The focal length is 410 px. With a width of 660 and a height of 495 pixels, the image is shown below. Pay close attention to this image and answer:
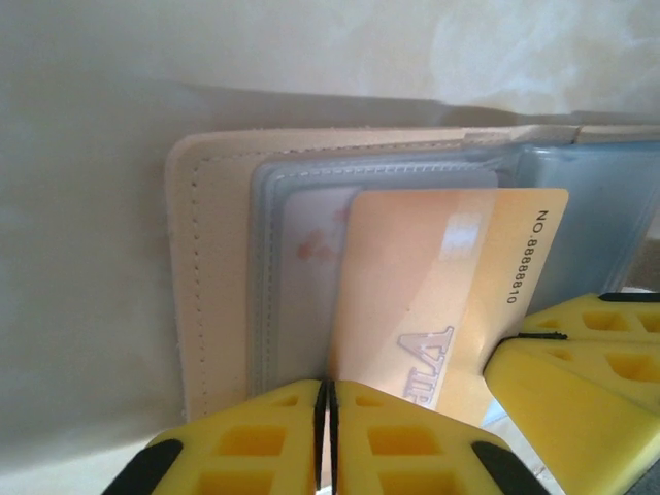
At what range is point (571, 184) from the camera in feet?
0.34

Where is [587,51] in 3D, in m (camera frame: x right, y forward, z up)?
(0.064, 0.097, 0.048)

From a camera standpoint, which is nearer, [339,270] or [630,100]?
[339,270]

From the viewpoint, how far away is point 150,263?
0.07 m

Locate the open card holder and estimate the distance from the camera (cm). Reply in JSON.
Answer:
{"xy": [211, 278], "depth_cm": 7.5}

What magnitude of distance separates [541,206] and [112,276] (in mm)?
87

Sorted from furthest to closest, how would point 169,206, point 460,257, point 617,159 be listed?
1. point 617,159
2. point 460,257
3. point 169,206

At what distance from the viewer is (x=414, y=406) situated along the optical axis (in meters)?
0.08

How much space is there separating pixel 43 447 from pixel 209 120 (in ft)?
0.22

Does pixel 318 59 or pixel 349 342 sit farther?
pixel 349 342

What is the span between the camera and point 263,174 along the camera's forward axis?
0.07m

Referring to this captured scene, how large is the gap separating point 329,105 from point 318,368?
2.21 inches

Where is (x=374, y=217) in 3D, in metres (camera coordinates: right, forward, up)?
(0.010, 0.077, 0.006)

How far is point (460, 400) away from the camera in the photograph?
0.377ft

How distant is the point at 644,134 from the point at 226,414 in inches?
5.50

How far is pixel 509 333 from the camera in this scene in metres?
0.11

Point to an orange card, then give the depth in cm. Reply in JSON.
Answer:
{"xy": [413, 278], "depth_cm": 8.6}

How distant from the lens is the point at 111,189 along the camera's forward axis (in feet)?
0.20

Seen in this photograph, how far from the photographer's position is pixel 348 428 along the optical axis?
0.07 metres
